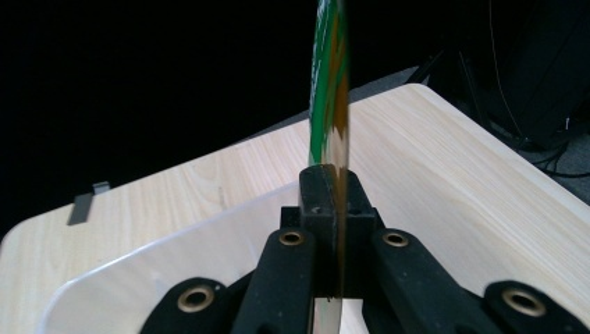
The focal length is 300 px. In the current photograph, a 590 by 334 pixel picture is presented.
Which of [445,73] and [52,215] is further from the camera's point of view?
[445,73]

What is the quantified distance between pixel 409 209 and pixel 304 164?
0.447 feet

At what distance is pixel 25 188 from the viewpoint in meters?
0.72

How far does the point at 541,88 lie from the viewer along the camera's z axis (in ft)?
3.24

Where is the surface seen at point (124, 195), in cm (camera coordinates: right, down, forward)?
(-21.6, 3.5, 38.3)

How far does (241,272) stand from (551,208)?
328 millimetres

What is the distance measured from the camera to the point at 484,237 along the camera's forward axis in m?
0.30

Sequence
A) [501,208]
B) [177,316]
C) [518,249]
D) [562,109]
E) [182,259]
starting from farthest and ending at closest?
[562,109]
[501,208]
[518,249]
[182,259]
[177,316]

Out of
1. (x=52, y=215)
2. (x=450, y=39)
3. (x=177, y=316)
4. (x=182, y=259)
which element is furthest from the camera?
(x=450, y=39)

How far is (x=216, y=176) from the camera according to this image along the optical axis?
0.39 metres

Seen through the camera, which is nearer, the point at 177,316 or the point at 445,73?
the point at 177,316

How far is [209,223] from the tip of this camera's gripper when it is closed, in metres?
0.15

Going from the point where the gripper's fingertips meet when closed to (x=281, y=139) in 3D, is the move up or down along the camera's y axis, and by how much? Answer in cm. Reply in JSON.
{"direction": "up", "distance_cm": 4.7}

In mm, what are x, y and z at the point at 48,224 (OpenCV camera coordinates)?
(-298, 69, 362)

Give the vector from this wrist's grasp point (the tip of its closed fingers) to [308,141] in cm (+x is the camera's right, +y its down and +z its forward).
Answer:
(1.1, -4.5, 30.2)

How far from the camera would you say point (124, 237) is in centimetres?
34.1

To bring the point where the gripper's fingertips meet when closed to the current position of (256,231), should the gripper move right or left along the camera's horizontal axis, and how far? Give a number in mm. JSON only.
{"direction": "left", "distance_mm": 42}

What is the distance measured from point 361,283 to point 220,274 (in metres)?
0.23

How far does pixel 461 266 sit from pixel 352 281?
25.7cm

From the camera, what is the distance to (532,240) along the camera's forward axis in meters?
0.29

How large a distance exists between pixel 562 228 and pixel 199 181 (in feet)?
1.31

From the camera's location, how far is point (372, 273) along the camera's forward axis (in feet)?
0.24

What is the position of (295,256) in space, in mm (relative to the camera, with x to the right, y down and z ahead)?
(0, 19, 66)

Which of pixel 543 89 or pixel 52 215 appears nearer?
pixel 52 215

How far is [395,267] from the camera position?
0.201ft

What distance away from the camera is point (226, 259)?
0.27 meters

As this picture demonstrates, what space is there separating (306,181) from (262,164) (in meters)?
0.30
